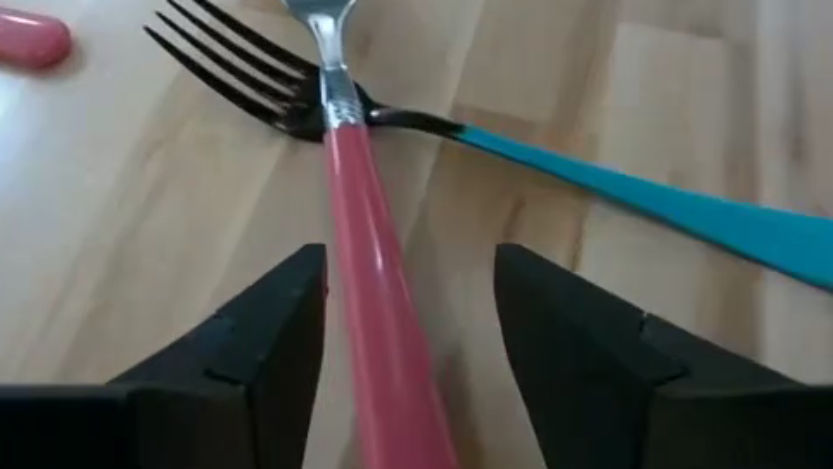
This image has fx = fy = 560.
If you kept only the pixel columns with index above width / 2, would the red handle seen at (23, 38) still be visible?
No
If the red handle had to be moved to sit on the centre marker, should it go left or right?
Right
